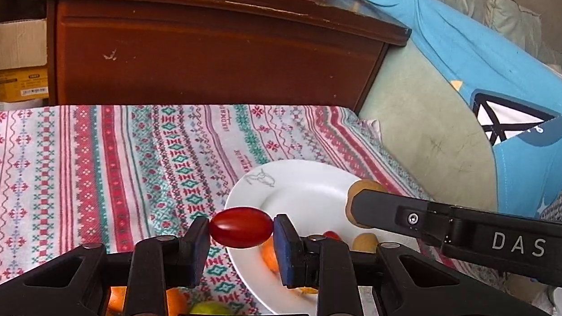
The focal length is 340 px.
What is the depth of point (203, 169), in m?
0.332
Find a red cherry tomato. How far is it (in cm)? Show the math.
Pixel: (234, 226)
Edges: (240, 206), (240, 248)
Span in pixels = 248 - 206 = 42 px
Real span ≈ 1.9 cm
Distance = focal length * real span / span in pixels = 340 * 1.9 / 42 = 15.4 cm
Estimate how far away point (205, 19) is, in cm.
34.5
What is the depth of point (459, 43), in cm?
35.6
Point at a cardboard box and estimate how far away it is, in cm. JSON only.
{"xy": [9, 45], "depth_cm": 38.3}
